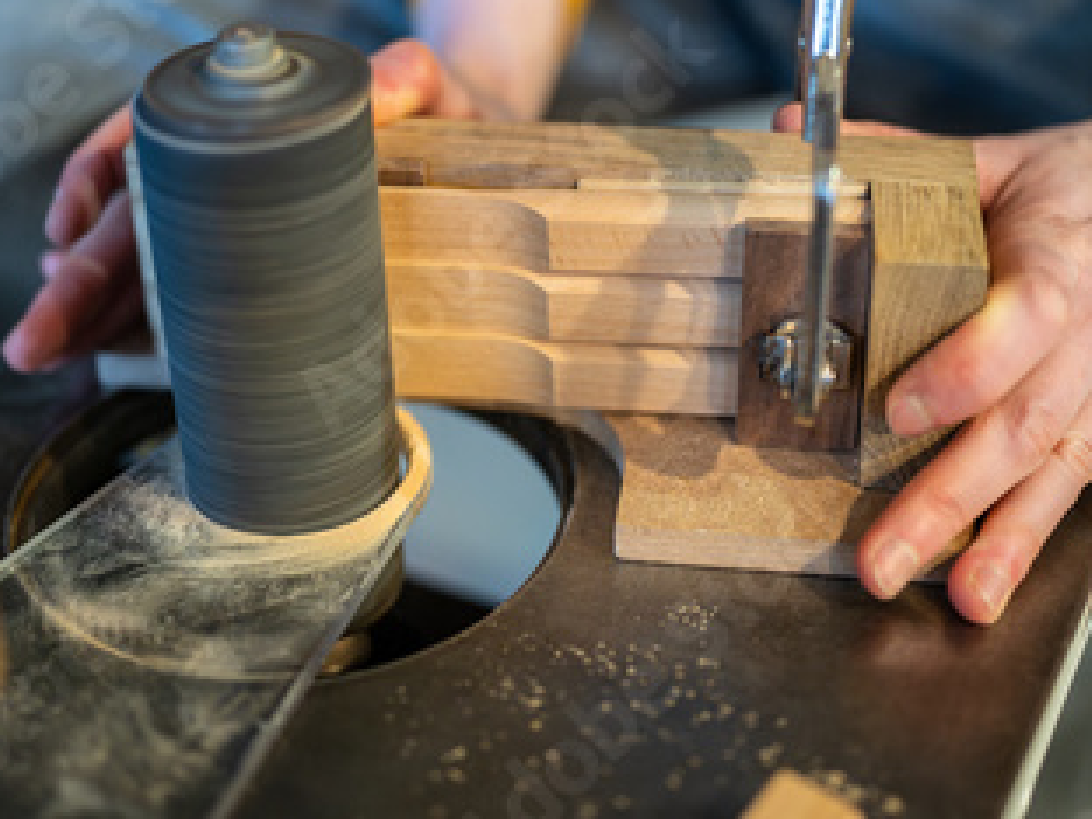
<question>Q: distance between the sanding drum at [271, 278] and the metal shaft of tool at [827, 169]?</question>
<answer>6 inches</answer>
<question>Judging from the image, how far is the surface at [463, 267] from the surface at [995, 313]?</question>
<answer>6 inches</answer>
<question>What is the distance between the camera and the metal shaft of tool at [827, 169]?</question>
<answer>24 inches</answer>
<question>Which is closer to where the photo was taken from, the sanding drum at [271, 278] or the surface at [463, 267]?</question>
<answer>the sanding drum at [271, 278]</answer>
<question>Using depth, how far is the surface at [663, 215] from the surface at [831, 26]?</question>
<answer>3 inches</answer>
